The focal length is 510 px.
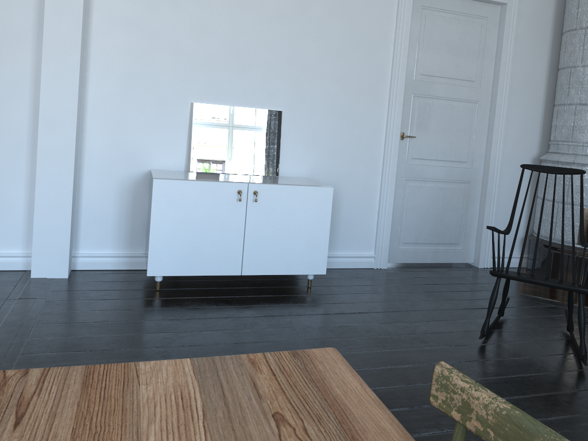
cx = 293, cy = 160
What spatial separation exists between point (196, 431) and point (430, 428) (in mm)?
1611

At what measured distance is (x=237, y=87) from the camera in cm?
379

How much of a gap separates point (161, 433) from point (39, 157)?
3004mm

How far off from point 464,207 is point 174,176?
11.6ft

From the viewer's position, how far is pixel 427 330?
296 centimetres

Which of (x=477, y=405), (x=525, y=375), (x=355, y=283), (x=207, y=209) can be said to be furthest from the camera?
(x=355, y=283)

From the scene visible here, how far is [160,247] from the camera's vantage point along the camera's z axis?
3.17m

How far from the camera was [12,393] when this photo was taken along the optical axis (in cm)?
71

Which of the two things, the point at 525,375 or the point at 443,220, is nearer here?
the point at 525,375

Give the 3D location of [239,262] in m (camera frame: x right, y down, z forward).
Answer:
(-0.36, 0.67, 3.33)

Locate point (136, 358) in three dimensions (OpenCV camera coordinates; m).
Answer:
(-0.72, 0.91, 2.33)

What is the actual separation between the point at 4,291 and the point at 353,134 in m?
2.66

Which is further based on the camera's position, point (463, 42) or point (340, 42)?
point (463, 42)

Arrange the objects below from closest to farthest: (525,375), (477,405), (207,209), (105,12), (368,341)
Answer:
(477,405) < (525,375) < (368,341) < (207,209) < (105,12)

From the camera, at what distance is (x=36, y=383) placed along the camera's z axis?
0.74m

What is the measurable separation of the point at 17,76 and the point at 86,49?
18.5 inches

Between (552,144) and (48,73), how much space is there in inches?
159

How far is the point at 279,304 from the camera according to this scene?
3.19 metres

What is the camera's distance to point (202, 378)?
0.79 m

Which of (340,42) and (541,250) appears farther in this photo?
(541,250)

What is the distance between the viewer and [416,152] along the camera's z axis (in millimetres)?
4352

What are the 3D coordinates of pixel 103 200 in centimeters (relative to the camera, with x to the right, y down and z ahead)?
(-135, 29, 357)

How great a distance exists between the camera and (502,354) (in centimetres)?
271
